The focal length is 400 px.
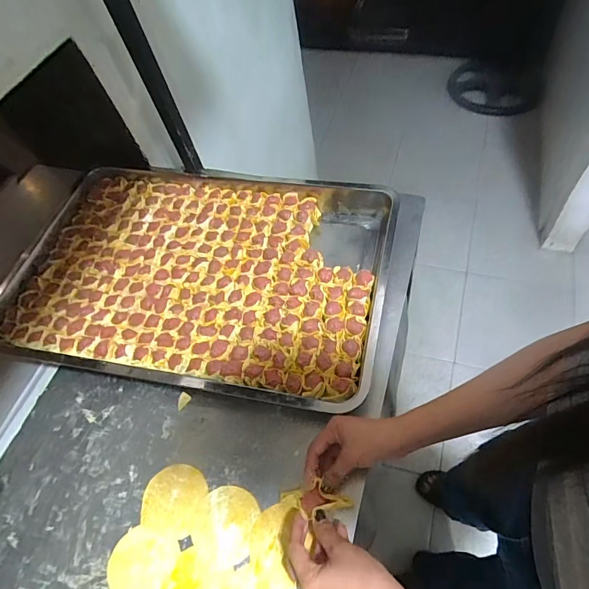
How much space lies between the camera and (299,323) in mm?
559

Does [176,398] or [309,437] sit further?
[176,398]

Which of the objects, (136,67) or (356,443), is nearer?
(356,443)

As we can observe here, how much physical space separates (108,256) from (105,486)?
0.36 metres

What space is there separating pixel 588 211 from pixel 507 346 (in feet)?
1.76

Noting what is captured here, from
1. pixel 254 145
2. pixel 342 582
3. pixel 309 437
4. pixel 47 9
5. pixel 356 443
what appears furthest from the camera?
pixel 254 145

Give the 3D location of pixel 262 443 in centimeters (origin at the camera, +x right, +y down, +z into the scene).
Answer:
(-4.0, 19.5, 51.2)

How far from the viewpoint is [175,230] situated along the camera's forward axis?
0.70 meters

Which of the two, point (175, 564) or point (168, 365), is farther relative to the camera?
point (168, 365)

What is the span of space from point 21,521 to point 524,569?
57.6cm

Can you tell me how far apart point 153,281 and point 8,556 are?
0.39m

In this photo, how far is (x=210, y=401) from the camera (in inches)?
21.98

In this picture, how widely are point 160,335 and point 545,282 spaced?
4.717 feet

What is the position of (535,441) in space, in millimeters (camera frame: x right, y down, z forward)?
(151, 92, 228)

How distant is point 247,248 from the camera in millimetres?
656

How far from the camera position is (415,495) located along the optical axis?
3.680 ft

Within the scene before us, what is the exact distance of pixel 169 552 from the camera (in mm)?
462

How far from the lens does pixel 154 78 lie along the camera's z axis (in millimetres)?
685

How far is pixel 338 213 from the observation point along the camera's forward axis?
696mm

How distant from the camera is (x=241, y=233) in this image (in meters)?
0.67

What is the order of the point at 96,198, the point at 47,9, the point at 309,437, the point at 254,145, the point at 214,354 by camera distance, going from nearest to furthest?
the point at 309,437 → the point at 214,354 → the point at 47,9 → the point at 96,198 → the point at 254,145

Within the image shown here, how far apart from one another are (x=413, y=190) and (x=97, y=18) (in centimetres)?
195.4

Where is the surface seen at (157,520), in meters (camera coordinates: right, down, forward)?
(-0.164, 0.276, 0.482)
